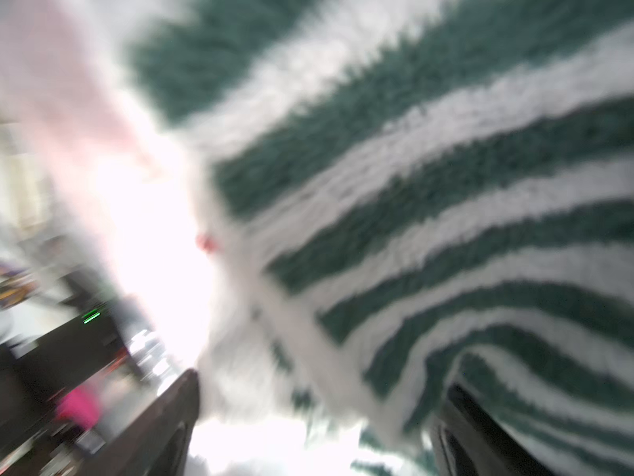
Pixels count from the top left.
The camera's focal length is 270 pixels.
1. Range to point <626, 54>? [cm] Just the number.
4.7
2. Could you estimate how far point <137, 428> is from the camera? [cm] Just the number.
6.6
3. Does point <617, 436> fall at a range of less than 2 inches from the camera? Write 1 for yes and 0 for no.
0
